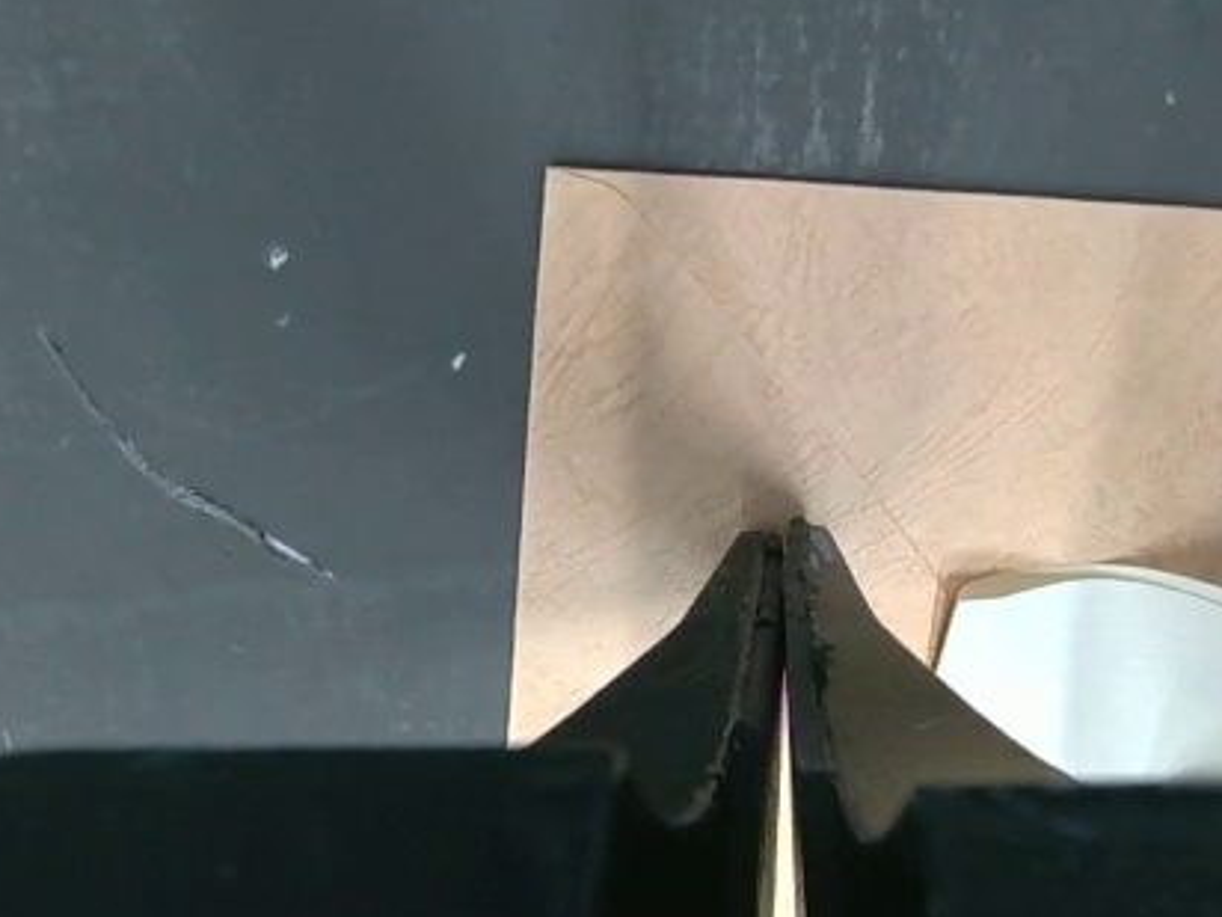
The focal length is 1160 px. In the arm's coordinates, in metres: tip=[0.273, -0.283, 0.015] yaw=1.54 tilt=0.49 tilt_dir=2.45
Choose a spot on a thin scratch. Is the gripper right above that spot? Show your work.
Thin scratch: at (176, 491)
Where the gripper would land: (778, 548)
Gap right in the picture ~ -0.068 m
Gap up in the picture ~ 0.022 m
Picture right, in the arm's axes = (cos(yaw), sin(yaw)) = (cos(1.54), sin(1.54)) = (0.031, 1.000)
Picture up, in the arm's axes = (-sin(yaw), cos(yaw)) = (-1.000, 0.031)
Move = gap right * picture right + gap up * picture up = -0.068 * (0.031, 1.000) + 0.022 * (-1.000, 0.031) = (-0.024, -0.067) m
Goal = tip + move = (0.273, -0.283) + (-0.024, -0.067) = (0.249, -0.350) m
Length of the move = sqrt((-0.024)**2 + (-0.067)**2) = 0.071 m
Lined up (within 0.02 m)? 0.071 >= 0.02, so no
